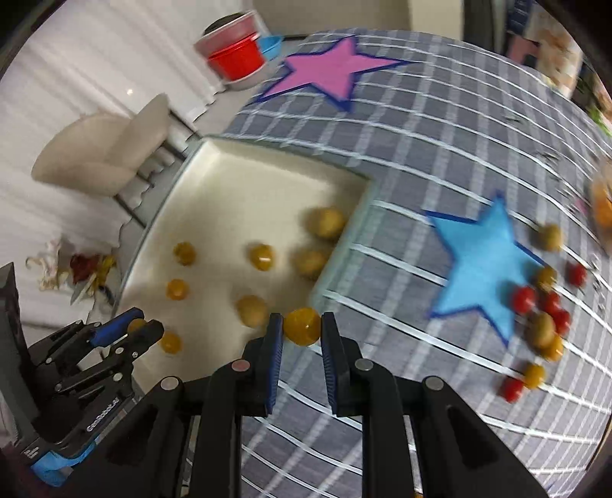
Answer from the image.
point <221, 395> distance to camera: 0.062 meters
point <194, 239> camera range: 0.238 meters
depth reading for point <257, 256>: 0.187 meters
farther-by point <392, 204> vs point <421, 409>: 0.122 meters
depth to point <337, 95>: 0.233 meters
